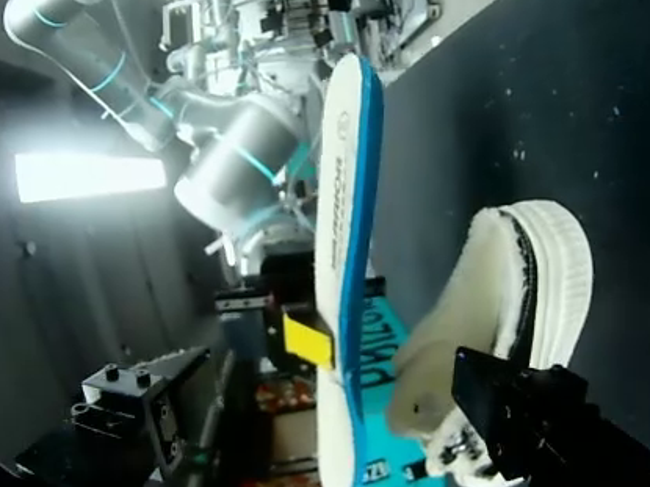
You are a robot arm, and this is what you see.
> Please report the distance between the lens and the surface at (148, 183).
Approximately 279 centimeters
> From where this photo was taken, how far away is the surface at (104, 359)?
Approximately 263 centimeters
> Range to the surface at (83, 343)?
Approximately 239 centimeters
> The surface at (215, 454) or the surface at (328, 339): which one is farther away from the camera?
The surface at (215, 454)
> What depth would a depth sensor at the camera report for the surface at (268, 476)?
Approximately 244 centimeters
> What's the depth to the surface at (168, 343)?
Approximately 395 centimeters
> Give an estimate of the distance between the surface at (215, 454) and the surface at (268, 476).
Approximately 93 centimeters
